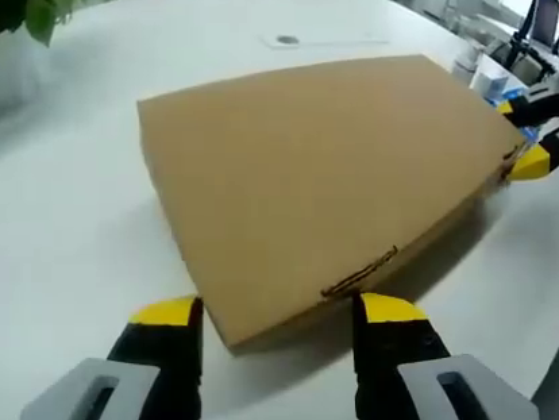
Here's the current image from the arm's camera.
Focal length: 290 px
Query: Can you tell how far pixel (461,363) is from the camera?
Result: around 2.3 inches
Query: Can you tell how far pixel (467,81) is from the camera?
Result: around 11.8 inches
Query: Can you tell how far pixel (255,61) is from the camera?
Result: around 14.9 inches
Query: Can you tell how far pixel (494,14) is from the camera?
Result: around 103.9 inches
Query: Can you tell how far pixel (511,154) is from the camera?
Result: around 6.8 inches
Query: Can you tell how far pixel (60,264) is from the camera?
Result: around 7.0 inches
